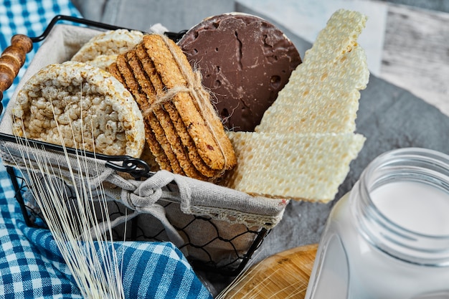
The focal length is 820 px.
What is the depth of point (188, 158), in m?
0.560
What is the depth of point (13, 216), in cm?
63.0
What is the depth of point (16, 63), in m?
0.575
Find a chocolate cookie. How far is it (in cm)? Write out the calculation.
Pixel: (241, 64)
Endpoints: (215, 16), (264, 111)
Size in pixels = √((264 − 215)² + (111 − 16)²) = 107 px
Actual size ≈ 7.9 cm
Distance from the camera = focal length × actual size / size in pixels = 820 × 7.9 / 107 = 60.5 cm
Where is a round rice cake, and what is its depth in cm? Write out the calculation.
Pixel: (79, 110)
Endpoints: (18, 93), (144, 129)
Size in pixels = √((144 − 18)² + (129 − 93)²) = 131 px
Actual size ≈ 8.9 cm
Distance from the camera = focal length × actual size / size in pixels = 820 × 8.9 / 131 = 55.7 cm
